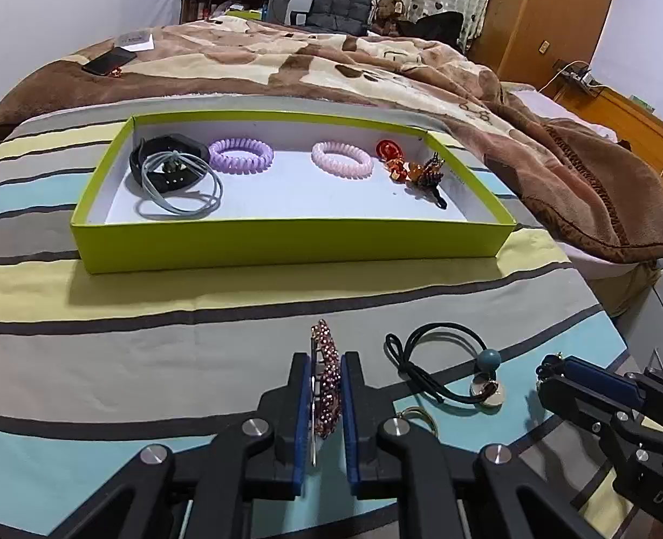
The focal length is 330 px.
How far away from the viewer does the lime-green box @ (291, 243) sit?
Around 170 millimetres.
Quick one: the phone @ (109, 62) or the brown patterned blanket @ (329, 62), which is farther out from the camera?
The brown patterned blanket is farther.
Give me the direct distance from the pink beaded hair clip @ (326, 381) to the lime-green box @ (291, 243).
approx 77 millimetres
